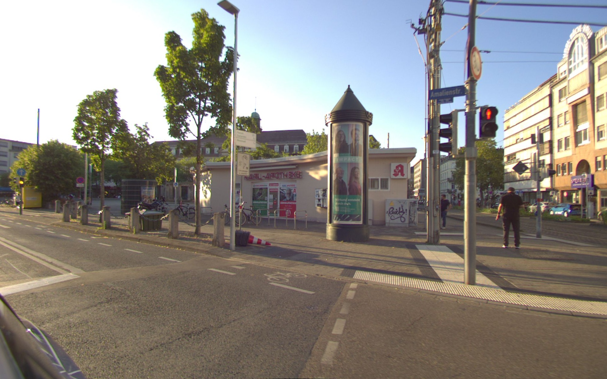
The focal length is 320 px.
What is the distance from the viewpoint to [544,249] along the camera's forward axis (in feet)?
27.9

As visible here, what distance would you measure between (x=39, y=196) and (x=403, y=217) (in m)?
38.4

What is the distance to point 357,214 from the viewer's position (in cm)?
1058

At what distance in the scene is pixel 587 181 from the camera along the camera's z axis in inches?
1457

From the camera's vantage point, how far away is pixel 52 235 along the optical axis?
1336 cm

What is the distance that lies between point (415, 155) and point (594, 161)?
111 ft

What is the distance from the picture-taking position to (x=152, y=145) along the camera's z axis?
97.6 feet

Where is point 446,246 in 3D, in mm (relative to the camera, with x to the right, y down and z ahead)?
(4280, 1639, 9163)

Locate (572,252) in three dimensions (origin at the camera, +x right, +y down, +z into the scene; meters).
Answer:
(7.11, 1.62, 8.19)

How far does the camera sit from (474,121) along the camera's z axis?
573 centimetres

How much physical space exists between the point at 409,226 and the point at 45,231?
16.9 metres

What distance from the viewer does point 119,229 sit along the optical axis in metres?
14.5

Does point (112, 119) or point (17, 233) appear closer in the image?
point (17, 233)

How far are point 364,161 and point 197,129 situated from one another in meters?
6.33

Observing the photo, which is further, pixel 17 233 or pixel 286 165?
pixel 286 165

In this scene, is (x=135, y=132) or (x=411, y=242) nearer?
(x=411, y=242)

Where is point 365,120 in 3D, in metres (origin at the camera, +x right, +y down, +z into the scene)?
(2.29, -2.28, 10.82)

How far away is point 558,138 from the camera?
43.4m

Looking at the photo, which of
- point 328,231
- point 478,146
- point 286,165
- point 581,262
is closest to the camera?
point 478,146

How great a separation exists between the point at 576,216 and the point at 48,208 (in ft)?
157

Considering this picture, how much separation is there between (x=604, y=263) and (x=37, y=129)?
46.6m

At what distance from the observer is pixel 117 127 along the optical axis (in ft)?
58.7

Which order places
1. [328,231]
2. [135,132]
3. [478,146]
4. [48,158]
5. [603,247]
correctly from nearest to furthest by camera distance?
[478,146] → [603,247] → [328,231] → [135,132] → [48,158]
